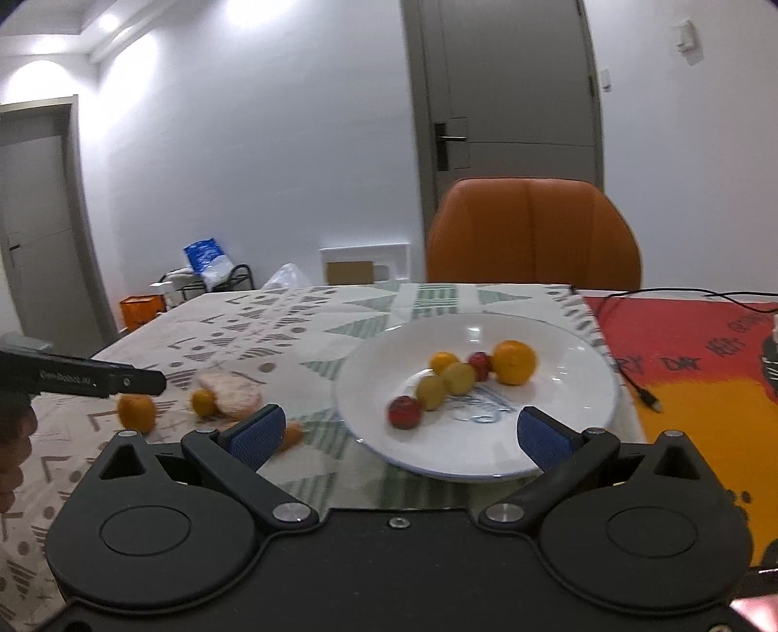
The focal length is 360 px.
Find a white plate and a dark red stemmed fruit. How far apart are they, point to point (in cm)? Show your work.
White plate: at (571, 385), depth: about 25.5 cm
Dark red stemmed fruit: at (403, 413), depth: about 24.5 cm
Difference in the image plane: about 13.0 cm
Depth difference = 25.5 - 24.5 = 1.0 cm
Distance = sqrt(difference in the image plane^2 + depth difference^2) = sqrt(13.0^2 + 1.0^2) = 13.0 cm
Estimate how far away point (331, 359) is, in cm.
35.8
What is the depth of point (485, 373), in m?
0.29
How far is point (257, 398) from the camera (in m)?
0.28
